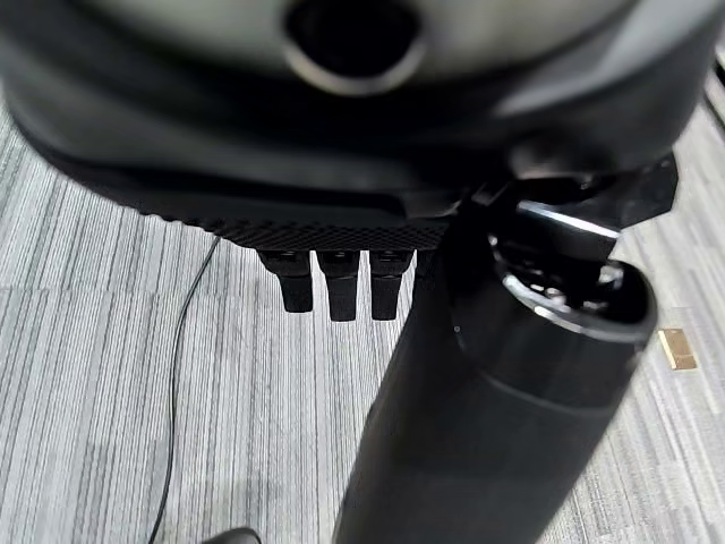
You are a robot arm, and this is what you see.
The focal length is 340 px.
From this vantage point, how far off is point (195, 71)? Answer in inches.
That's 1.8in.

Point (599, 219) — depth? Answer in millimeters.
Somewhere near 64mm.

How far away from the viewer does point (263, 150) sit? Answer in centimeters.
Approximately 5.5cm.

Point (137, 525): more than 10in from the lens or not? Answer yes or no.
yes

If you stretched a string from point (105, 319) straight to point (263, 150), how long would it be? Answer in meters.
It comes to 0.667m.

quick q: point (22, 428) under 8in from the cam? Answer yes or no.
no

